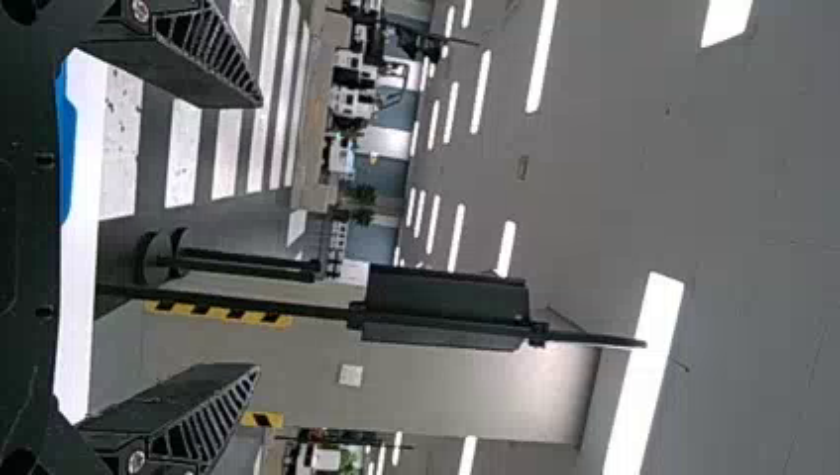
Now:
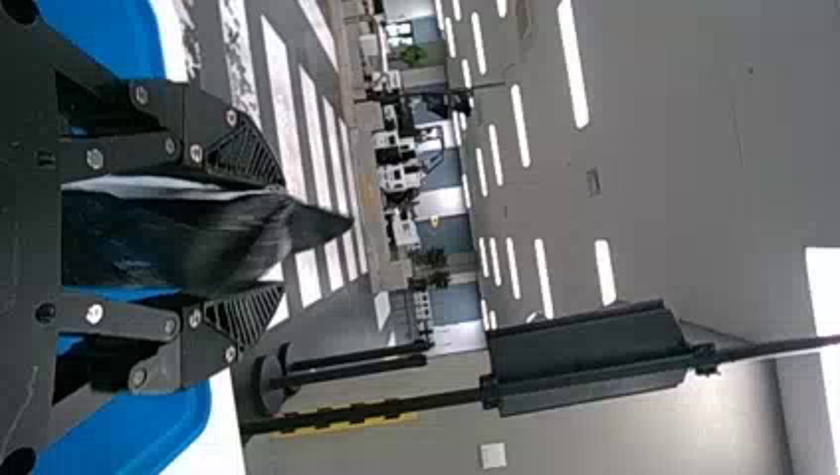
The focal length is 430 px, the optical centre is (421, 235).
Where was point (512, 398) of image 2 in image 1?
[372, 325]
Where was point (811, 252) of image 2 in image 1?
[654, 276]
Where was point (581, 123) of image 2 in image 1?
[530, 109]
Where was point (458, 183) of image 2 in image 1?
[408, 128]
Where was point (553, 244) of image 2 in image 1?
[473, 213]
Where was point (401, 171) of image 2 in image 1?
[354, 97]
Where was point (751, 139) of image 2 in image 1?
[649, 171]
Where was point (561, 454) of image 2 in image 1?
[409, 387]
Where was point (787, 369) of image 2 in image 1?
[605, 360]
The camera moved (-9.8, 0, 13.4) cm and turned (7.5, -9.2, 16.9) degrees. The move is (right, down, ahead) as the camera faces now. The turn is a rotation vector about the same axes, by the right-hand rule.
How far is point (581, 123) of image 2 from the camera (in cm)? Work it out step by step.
In image 1: (530, 109)
Lens distortion: small
Without the rotation = (530, 109) rotated by (-7.5, 9.2, -16.9) degrees = (566, 127)
Disparity in x = 566 - 581 = -15 px
Pixels from centre = 566 - 421 = 145 px
Depth = (focal length · move right - pixels from centre · move ahead) / disparity = (430 · (-9.8) - 145 · 13.4) / (-15) = (-4214 - 1943) / (-15) = -6157 / (-15) = 410.5 cm
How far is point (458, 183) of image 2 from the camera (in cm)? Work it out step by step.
In image 1: (408, 128)
Lens distortion: small
Without the rotation = (408, 128) rotated by (-7.5, 9.2, -16.9) degrees = (454, 183)
Disparity in x = 454 - 458 = -4 px, too small to triangulate
Depth by eye ≈ 1035.8 cm
